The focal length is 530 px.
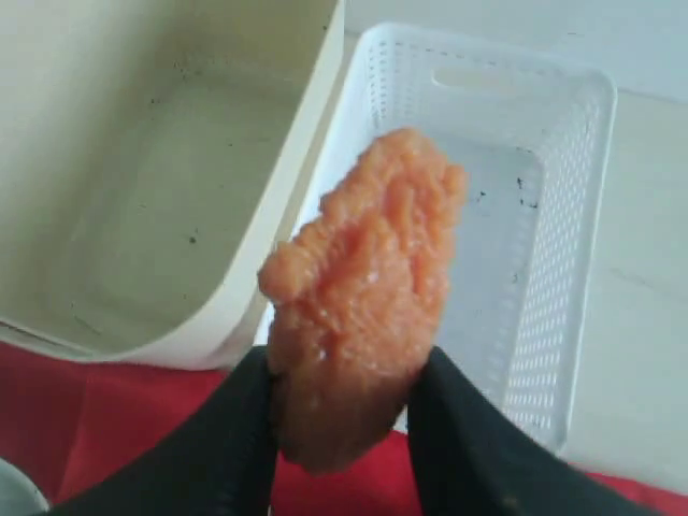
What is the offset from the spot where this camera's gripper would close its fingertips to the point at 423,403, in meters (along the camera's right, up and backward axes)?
(0.013, 0.004, 0.025)

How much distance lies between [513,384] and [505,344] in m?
0.03

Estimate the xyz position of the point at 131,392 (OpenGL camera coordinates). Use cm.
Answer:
(-12.7, -9.5, -32.3)

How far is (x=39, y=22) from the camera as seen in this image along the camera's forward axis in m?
0.31

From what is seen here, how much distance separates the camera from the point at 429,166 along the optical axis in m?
0.11

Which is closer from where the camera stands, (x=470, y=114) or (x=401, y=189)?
(x=401, y=189)

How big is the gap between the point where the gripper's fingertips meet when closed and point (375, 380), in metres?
0.03

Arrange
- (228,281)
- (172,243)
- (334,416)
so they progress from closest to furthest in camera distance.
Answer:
1. (334,416)
2. (228,281)
3. (172,243)

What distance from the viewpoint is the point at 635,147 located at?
377 mm

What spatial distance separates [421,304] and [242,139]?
31.4 cm

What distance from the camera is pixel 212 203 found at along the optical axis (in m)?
0.37

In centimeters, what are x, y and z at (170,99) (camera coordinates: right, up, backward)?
(-12.9, 10.3, -40.3)

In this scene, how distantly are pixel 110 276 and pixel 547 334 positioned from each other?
10.87 inches

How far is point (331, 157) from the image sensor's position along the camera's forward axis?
0.967 feet

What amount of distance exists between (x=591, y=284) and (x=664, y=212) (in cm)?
7.4

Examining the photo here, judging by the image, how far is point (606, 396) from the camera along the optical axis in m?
0.32

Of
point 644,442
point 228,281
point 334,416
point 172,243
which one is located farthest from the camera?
point 172,243

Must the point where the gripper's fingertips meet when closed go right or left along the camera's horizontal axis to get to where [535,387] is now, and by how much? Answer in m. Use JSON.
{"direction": "right", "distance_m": 0.099}

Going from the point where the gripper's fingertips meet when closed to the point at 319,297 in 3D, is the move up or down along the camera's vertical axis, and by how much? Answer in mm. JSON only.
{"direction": "up", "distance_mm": 23}

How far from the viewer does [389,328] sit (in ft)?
0.32

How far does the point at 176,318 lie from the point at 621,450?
11.14 inches

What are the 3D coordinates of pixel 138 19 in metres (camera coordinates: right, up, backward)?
(-0.142, 0.151, -0.373)

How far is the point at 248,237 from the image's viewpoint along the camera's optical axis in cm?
23.1

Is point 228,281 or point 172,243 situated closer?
point 228,281

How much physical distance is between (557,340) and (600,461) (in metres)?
0.10

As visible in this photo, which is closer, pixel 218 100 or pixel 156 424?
pixel 156 424

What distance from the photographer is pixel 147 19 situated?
378 millimetres
